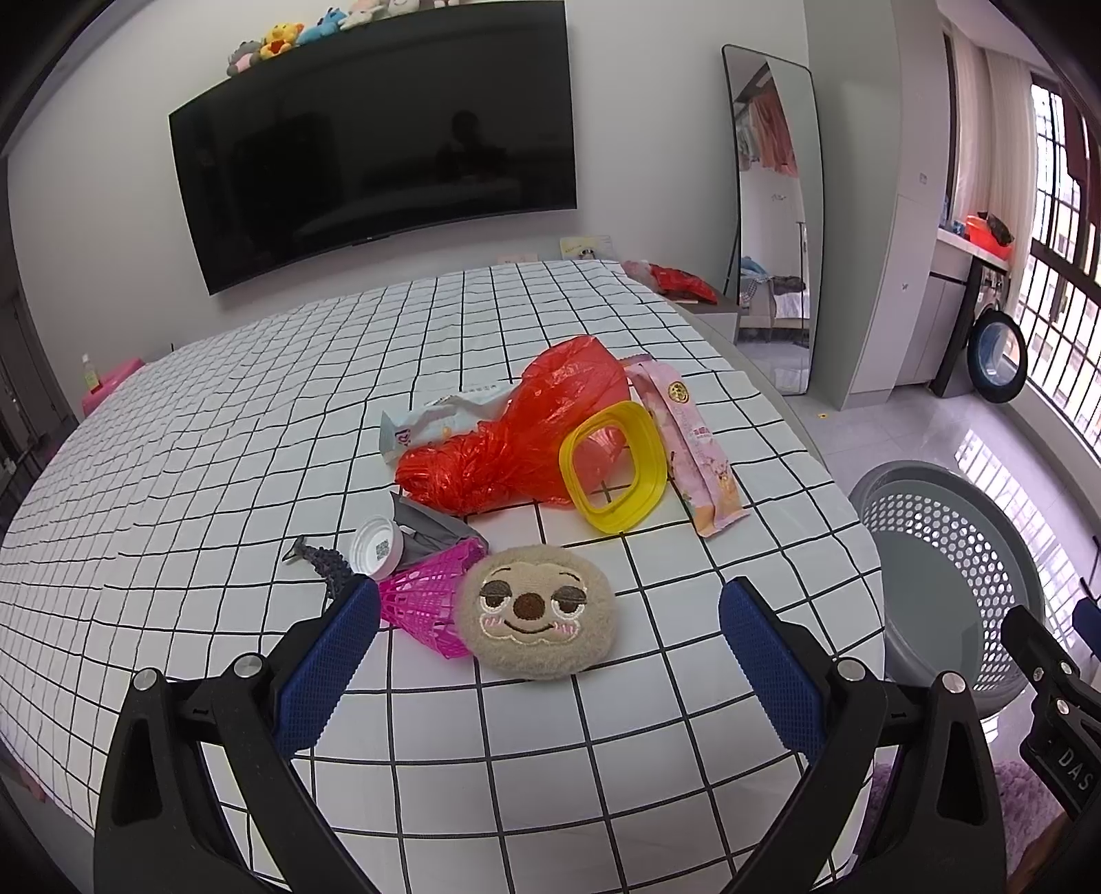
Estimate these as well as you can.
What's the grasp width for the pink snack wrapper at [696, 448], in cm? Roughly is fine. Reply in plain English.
The estimated width of the pink snack wrapper at [696, 448] is 3 centimetres.
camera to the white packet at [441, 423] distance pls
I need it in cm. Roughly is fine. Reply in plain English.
The z-distance from the camera to the white packet at [441, 423] is 27 centimetres.
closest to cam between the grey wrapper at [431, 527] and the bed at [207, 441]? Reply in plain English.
From the camera's viewpoint, the closer of the grey wrapper at [431, 527] and the bed at [207, 441] is the grey wrapper.
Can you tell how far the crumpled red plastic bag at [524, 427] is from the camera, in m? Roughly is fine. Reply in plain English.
From the viewpoint of this photo, the crumpled red plastic bag at [524, 427] is 0.25 metres away.
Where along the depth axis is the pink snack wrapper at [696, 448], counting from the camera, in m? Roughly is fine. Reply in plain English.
The distance from the camera to the pink snack wrapper at [696, 448] is 0.25 metres.
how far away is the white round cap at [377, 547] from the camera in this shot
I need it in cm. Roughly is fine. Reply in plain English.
The depth of the white round cap at [377, 547] is 24 centimetres.
